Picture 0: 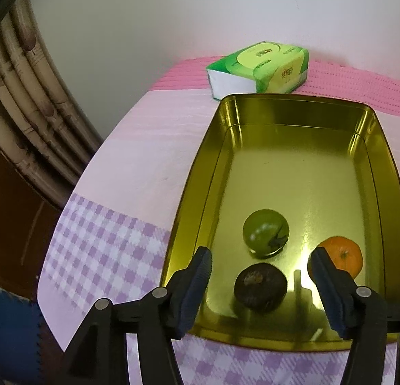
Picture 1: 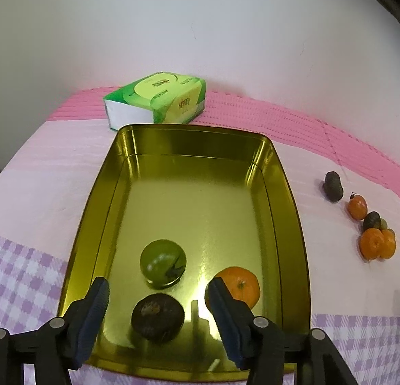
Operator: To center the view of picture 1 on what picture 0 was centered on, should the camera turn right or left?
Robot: left
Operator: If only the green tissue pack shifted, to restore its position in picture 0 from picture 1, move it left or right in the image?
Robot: right
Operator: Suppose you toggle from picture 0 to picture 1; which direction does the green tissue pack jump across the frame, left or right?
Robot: left
